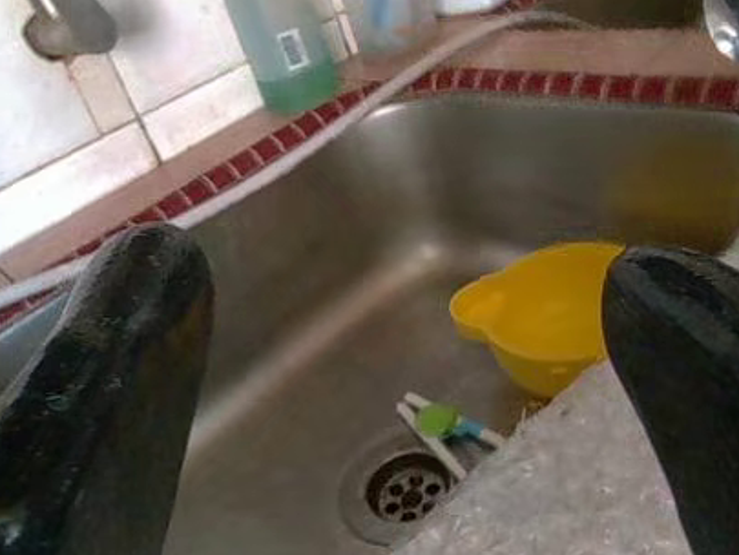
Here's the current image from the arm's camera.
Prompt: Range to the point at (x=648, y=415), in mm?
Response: 93 mm

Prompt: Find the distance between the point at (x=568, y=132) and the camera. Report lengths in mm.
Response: 461 mm

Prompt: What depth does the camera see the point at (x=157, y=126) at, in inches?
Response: 20.9 in

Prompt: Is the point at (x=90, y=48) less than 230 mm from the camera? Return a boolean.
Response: false

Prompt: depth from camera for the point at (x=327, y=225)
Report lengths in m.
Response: 0.527 m

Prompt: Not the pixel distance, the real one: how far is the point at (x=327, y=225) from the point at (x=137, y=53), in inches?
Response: 7.1 in

